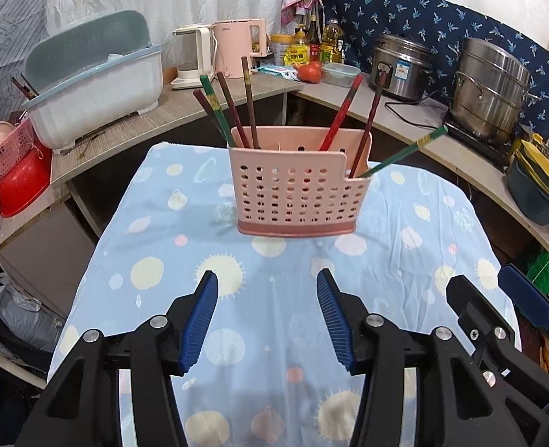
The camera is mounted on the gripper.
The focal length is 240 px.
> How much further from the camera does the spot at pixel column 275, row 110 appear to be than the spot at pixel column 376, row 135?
It's 14.3 cm deeper.
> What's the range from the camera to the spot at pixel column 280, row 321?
Approximately 27.7 cm.
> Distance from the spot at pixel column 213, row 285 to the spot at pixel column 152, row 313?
Estimated: 21.7 cm.
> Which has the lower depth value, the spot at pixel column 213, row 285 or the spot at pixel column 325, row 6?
the spot at pixel column 213, row 285
